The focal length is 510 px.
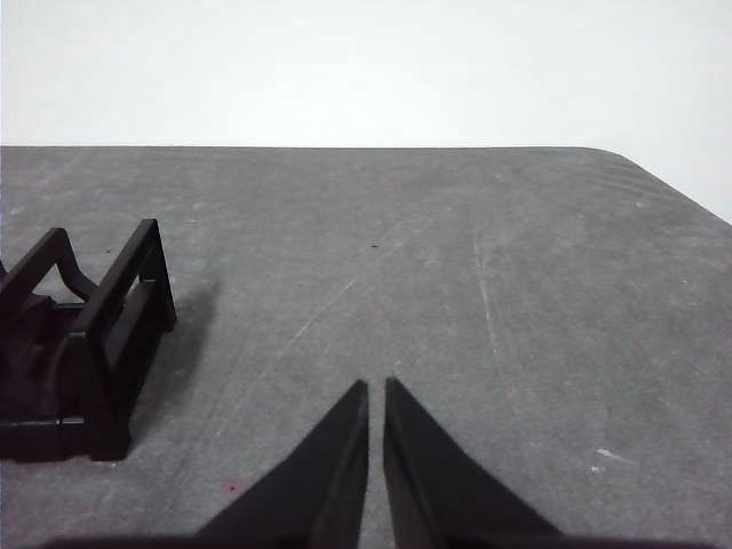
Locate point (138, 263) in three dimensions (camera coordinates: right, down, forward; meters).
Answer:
(-0.131, -0.005, 0.287)

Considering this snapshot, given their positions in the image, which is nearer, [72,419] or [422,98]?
[72,419]

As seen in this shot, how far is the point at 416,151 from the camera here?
717 mm

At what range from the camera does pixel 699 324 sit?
1.247 feet

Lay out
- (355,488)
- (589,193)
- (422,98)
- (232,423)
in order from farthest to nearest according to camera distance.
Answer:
(422,98) > (589,193) > (232,423) > (355,488)

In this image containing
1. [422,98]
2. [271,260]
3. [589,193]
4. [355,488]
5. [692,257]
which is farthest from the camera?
[422,98]

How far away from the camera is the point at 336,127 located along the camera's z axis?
0.700m

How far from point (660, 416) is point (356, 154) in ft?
1.635

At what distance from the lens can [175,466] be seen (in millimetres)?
256

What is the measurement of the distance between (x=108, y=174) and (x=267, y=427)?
441 mm

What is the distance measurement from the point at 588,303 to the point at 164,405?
1.004 ft

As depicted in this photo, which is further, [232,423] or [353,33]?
[353,33]

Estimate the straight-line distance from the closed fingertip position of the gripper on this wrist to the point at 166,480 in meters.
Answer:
0.176

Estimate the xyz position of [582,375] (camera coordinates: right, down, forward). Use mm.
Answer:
(131, 65, 326)

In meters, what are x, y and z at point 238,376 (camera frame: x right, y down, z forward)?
(-0.083, 0.063, 0.313)

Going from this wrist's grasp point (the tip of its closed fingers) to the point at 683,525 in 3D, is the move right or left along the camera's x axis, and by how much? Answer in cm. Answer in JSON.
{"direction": "right", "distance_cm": 14.2}

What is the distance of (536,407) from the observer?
300 millimetres

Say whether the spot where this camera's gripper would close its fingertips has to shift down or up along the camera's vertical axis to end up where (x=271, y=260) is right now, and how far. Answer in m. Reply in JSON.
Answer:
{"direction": "up", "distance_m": 0.040}

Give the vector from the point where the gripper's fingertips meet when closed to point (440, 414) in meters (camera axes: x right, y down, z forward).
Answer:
(0.036, 0.051, 0.169)

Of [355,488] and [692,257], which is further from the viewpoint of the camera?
[692,257]

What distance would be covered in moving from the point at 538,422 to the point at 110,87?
639 mm

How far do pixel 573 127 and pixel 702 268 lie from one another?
339 millimetres

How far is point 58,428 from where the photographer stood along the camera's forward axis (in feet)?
0.818

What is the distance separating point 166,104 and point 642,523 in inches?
26.28

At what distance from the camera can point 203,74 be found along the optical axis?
25.66 inches

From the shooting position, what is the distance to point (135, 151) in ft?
2.172

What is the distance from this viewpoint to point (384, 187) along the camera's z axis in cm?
59.3
